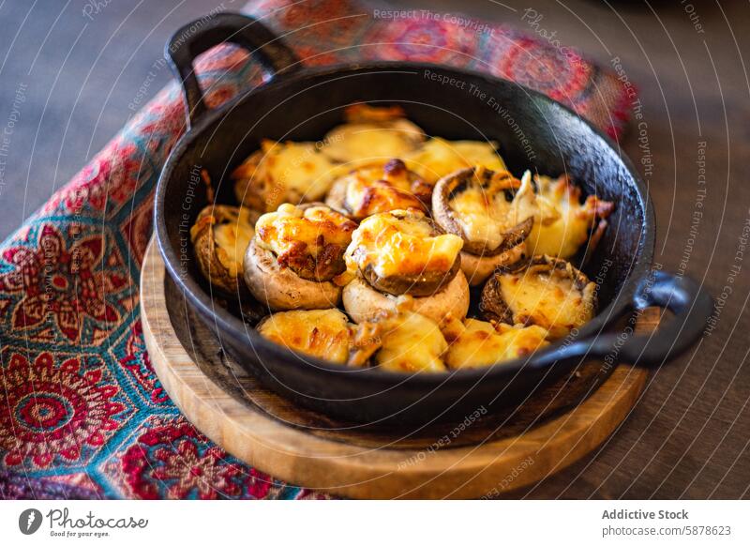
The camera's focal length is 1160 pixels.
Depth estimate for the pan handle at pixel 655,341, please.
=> 0.381m
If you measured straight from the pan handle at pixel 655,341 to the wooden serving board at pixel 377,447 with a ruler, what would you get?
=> 0.106m
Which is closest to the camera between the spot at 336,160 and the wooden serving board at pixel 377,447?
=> The wooden serving board at pixel 377,447
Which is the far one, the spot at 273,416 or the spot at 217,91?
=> The spot at 217,91
